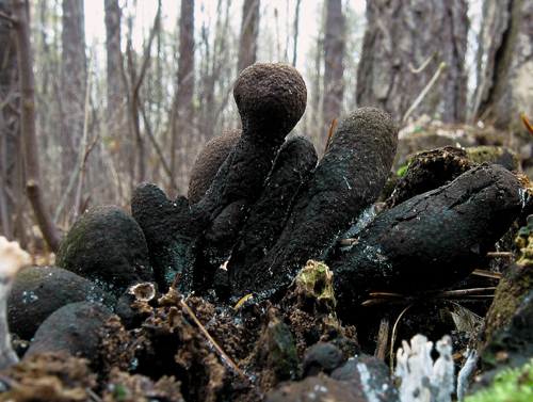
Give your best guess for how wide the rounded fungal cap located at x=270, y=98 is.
About 0.020 metres, judging by the image.

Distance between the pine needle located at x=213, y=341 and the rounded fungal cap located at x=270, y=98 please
It's about 0.064 metres.

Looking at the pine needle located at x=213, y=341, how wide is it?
About 0.001 metres across.

